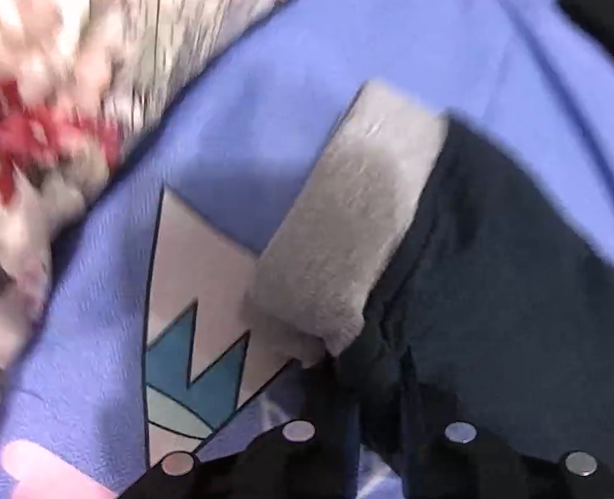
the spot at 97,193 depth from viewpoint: 12.9 cm
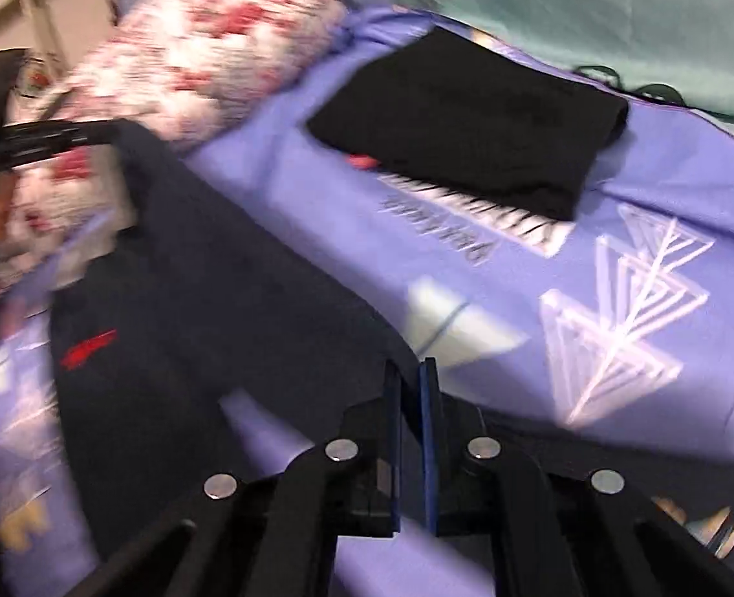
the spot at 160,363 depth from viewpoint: 28.0 cm
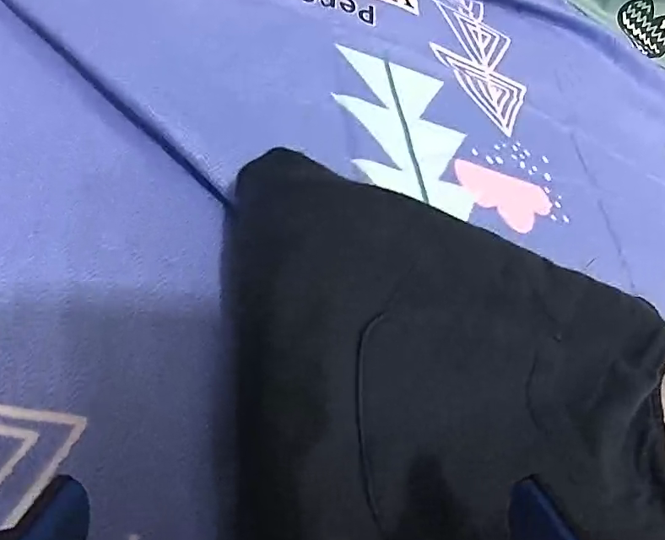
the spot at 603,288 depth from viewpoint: 20.8 cm
